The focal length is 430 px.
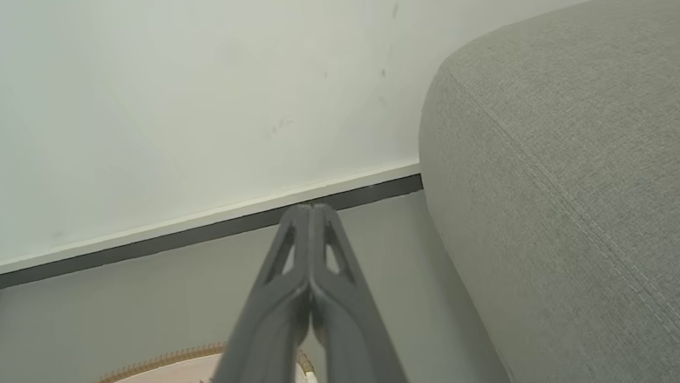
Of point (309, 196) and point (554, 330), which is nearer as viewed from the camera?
point (554, 330)

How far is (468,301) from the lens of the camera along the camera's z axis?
0.592m

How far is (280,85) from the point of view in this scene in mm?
656

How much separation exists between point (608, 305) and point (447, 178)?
0.237 m

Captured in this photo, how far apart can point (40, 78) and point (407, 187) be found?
61.3 centimetres

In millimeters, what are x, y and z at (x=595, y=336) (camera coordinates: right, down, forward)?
(156, 88, 256)

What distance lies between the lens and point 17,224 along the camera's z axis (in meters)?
0.758

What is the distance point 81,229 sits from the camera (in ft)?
2.544

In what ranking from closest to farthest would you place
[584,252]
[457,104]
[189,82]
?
[584,252] < [457,104] < [189,82]

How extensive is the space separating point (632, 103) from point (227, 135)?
556mm

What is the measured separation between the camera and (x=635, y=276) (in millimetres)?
229

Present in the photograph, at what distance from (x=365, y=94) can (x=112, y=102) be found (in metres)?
0.393

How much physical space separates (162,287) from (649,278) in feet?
2.366

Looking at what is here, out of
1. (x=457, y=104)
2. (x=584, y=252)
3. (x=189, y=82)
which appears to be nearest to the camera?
(x=584, y=252)

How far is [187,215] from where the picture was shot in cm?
77.9

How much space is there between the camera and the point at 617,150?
28.0 centimetres

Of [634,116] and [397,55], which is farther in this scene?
[397,55]

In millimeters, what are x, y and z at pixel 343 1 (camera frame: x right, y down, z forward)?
(4, -264, 597)

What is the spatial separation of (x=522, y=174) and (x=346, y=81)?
391 millimetres

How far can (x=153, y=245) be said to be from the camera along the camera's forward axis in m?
0.813

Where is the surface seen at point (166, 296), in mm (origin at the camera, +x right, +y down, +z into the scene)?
(-304, 183, 725)

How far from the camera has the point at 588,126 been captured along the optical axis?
30.5cm
